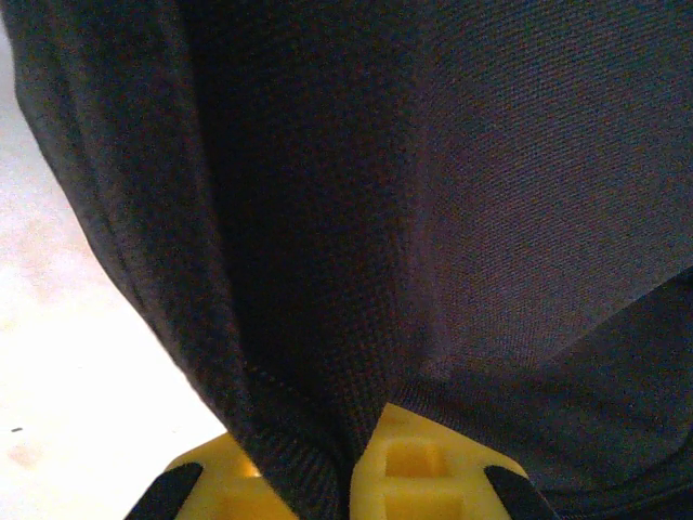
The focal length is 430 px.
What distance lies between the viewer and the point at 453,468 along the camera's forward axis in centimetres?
6.4

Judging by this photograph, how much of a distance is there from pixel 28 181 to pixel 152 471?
0.121 meters

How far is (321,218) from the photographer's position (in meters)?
0.072

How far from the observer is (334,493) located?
60mm

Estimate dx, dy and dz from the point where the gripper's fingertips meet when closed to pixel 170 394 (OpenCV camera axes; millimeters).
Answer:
(-69, 19, 77)

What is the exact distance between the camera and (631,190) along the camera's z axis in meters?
0.121

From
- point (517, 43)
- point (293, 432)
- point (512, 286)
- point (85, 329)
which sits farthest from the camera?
point (85, 329)

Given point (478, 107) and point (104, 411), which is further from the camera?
point (104, 411)

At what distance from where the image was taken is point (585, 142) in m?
0.114

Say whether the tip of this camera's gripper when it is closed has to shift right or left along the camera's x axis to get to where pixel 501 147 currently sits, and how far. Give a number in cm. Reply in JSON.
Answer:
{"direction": "right", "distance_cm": 4.2}

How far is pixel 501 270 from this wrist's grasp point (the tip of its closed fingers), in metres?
0.064

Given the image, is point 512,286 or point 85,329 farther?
point 85,329

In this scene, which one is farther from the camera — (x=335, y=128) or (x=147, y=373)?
(x=147, y=373)

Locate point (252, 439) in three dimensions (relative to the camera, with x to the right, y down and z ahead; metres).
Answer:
(-0.013, 0.026, 0.062)

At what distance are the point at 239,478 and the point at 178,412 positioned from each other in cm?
12.7

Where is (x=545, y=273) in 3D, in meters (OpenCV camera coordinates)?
(0.061, 0.003, 0.125)

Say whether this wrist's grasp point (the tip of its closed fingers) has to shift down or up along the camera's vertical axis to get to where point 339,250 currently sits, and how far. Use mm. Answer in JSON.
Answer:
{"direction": "up", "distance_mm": 36}

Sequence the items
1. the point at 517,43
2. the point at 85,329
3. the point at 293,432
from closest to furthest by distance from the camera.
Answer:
the point at 293,432 → the point at 517,43 → the point at 85,329

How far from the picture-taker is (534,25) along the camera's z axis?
0.100 meters

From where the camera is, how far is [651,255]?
129 millimetres

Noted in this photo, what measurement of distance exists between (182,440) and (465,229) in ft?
0.471

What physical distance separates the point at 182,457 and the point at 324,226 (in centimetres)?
4.3

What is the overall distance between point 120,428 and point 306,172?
0.147 m

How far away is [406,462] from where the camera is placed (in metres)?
0.073

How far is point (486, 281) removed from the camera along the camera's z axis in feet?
0.409

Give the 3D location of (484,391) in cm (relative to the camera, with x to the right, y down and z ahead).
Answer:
(5.4, 4.8, 15.8)

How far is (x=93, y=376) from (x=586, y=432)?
7.90 inches
